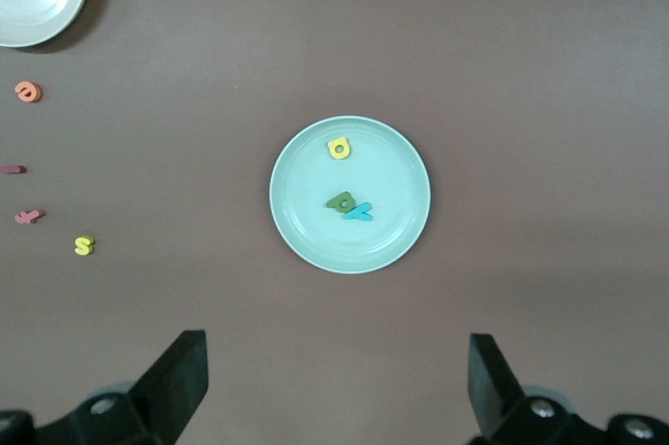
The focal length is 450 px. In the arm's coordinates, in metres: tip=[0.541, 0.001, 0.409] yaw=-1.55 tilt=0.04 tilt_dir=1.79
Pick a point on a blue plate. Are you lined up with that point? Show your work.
Blue plate: at (382, 173)
Going straight down, the gripper lands at: (371, 188)
Gap right in the picture ~ 0.014 m
Gap up in the picture ~ 0.020 m
Picture right, in the arm's axes = (cos(yaw), sin(yaw)) = (cos(-1.55), sin(-1.55)) = (0.021, -1.000)
Picture up, in the arm's axes = (-sin(yaw), cos(yaw)) = (1.000, 0.021)
Move = gap right * picture right + gap up * picture up = 0.014 * (0.021, -1.000) + 0.020 * (1.000, 0.021) = (0.020, -0.014) m
New position = tip + move = (0.541, 0.001) + (0.020, -0.014) = (0.561, -0.013) m
Distance to move = sqrt(0.020**2 + (-0.014)**2) = 0.024 m
Lined up (within 0.02 m)? 0.024 >= 0.02, so no
